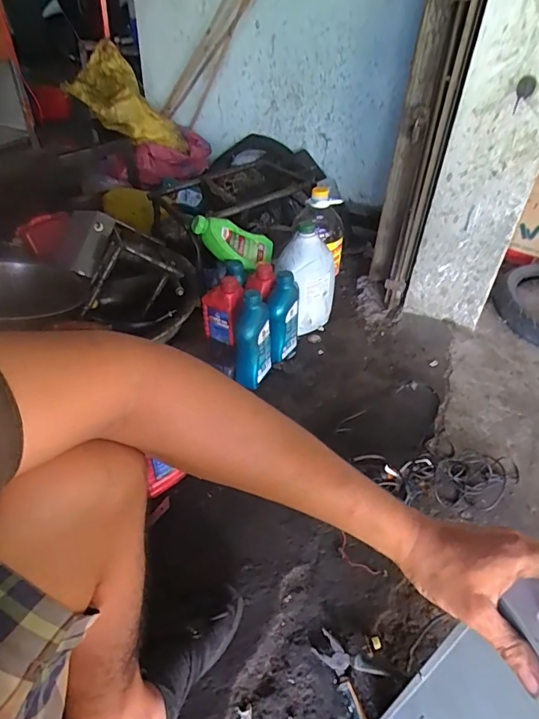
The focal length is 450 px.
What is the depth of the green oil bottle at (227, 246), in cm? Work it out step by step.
Endpoints: (190, 225), (271, 261)
True span ≈ 23.4 cm
Span in the image = √((271 − 190)² + (261 − 225)²) = 89 px
Depth = focal length × true span ÷ span in the image = 450 × 23.4 ÷ 89 = 118.3 cm
